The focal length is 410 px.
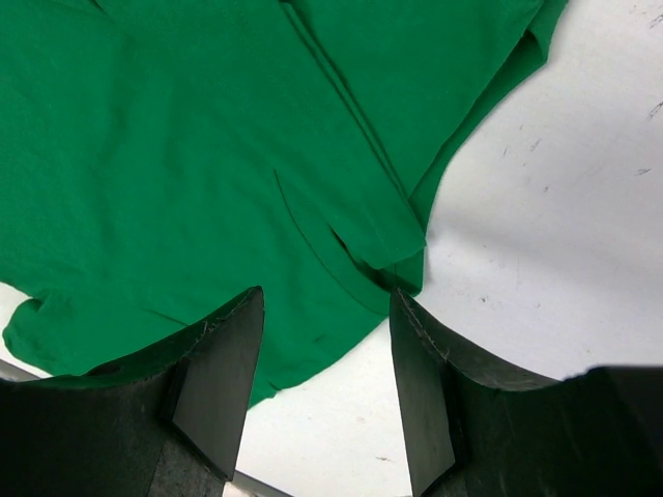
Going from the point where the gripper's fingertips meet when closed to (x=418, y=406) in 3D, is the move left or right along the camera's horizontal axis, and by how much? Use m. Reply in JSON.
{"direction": "right", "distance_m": 0.023}

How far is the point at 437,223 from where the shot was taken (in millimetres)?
222

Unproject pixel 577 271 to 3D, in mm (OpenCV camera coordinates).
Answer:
(128, 14, 218)

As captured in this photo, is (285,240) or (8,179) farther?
(8,179)

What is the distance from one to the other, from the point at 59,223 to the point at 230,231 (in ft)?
0.40

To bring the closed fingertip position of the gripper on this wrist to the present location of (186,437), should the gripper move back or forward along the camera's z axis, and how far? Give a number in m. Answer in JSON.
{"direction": "back", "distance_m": 0.074}

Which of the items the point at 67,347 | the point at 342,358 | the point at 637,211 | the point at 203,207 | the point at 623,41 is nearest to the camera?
the point at 623,41

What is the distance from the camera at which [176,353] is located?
0.09 m

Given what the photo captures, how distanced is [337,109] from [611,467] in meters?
0.18

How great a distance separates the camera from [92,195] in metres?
0.25

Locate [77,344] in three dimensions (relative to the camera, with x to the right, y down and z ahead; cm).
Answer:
(-20.2, 7.5, 30.9)

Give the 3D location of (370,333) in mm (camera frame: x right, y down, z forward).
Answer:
(20, 56, 262)

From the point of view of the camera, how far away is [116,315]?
0.29 metres

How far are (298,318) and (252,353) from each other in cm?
13.4

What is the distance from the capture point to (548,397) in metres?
0.04

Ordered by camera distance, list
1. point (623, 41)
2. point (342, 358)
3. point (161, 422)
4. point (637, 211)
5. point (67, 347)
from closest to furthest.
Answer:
point (161, 422) → point (623, 41) → point (637, 211) → point (342, 358) → point (67, 347)

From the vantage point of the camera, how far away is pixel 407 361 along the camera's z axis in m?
0.10

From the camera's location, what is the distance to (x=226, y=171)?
0.754ft

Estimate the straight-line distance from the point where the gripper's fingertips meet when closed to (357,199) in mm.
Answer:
81

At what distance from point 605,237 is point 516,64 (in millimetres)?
100

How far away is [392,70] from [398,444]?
0.833 ft

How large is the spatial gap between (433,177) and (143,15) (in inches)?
6.46

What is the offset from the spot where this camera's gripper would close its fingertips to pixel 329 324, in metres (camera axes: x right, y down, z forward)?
(-0.001, 0.031, 0.107)

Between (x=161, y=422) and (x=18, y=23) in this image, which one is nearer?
(x=161, y=422)

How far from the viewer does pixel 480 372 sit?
0.07 meters

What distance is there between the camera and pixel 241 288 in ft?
0.86

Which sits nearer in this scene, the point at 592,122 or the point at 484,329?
the point at 592,122
